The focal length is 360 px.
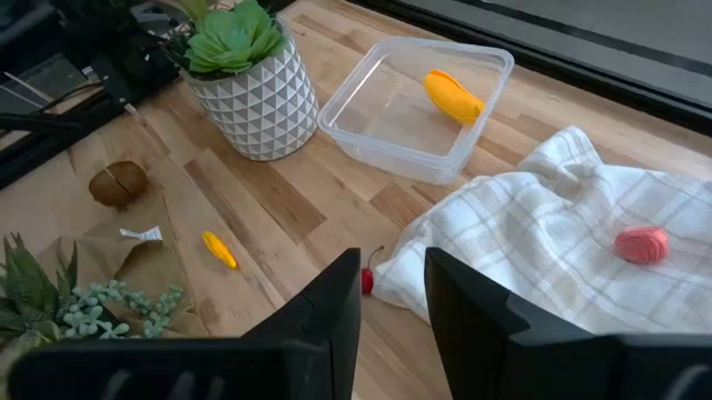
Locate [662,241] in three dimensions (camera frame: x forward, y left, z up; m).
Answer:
(0.261, -0.219, -0.030)

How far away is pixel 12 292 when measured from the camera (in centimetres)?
28.5

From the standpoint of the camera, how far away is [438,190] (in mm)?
385

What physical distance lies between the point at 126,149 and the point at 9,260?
29.3 centimetres

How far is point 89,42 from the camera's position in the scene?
1.811 ft

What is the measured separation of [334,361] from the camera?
62mm

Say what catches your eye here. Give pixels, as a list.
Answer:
- clear tupperware (388,117)

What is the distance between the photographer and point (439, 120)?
439 millimetres

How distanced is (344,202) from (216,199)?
16.6 cm

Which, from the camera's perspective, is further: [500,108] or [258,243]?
[500,108]

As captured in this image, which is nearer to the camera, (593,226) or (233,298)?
(593,226)

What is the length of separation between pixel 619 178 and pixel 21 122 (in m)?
0.760

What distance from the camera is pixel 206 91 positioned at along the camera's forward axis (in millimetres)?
376

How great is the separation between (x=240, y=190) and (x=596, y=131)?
411 millimetres

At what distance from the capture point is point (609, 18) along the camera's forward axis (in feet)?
5.874

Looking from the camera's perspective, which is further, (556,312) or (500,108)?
(500,108)

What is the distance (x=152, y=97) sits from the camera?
61.0 cm

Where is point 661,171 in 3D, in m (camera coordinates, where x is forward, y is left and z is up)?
(0.311, -0.260, 0.025)
